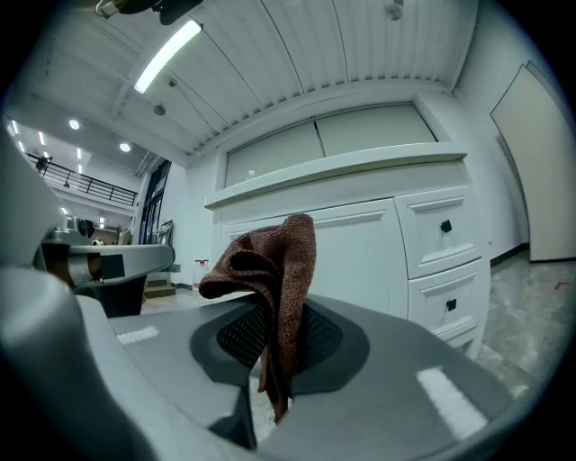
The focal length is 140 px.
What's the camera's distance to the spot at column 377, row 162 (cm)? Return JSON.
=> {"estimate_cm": 32.2}
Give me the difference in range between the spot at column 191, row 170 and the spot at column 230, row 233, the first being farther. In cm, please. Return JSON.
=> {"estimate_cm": 215.2}
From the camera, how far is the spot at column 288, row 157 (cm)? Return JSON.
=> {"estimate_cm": 189.1}
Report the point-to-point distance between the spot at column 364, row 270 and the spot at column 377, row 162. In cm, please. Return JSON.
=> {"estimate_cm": 30.1}
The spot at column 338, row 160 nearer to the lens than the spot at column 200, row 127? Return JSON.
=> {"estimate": true}
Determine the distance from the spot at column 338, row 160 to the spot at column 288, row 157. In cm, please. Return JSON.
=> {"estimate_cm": 175.6}
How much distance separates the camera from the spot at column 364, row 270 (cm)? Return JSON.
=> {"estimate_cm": 32.3}
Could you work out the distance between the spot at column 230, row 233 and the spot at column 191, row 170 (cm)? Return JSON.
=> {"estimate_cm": 323.3}
